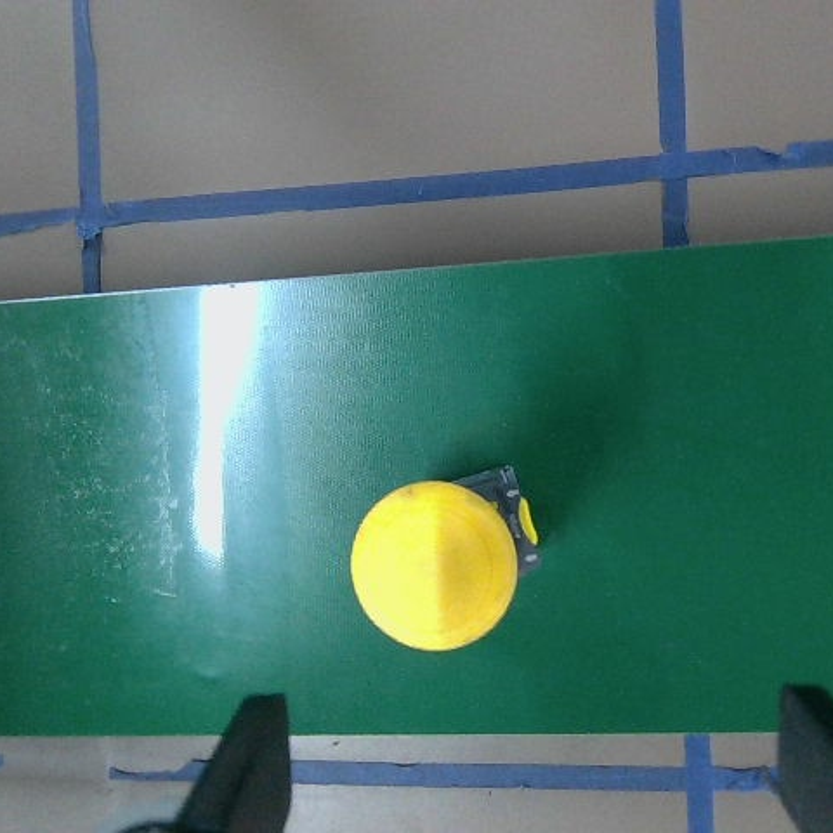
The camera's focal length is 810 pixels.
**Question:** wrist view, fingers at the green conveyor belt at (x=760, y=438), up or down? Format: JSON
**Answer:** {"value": "up"}

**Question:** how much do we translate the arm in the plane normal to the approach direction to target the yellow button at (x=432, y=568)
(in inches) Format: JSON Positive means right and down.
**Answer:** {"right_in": -0.8, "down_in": -0.6}

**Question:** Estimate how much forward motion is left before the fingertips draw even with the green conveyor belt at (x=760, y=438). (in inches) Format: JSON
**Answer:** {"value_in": 3.5}

